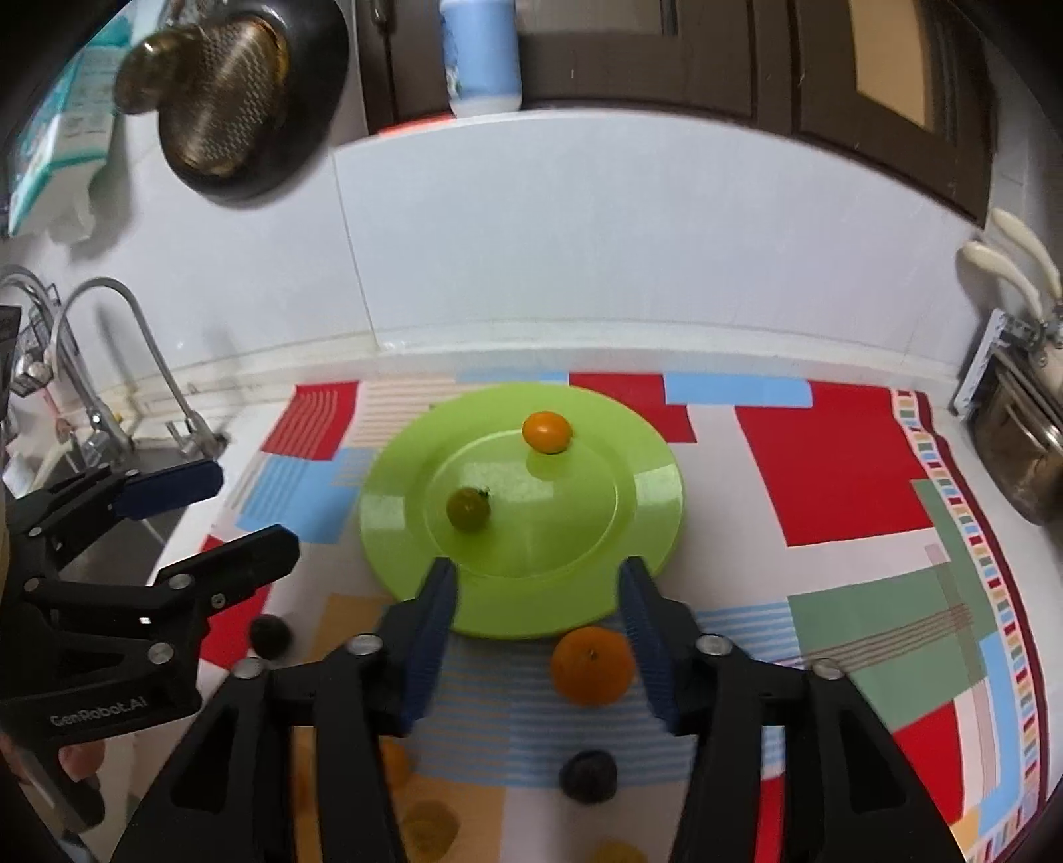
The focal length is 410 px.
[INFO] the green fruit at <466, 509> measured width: 2.8 cm
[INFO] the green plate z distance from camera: 26.0 cm
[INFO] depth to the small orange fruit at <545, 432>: 29.5 cm
